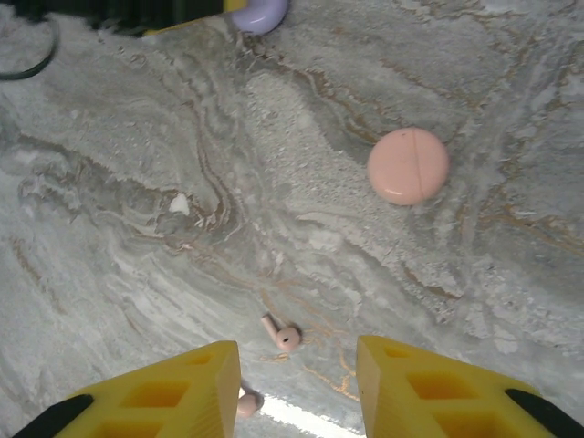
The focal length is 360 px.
Which way should the pink round case at (408, 165) slide to reach the nearer side edge of the photo, left or right?
right
Moving sideways at a steady speed, the pink round case at (408, 165) would exit the picture quickest by heading which way, left or right?
right
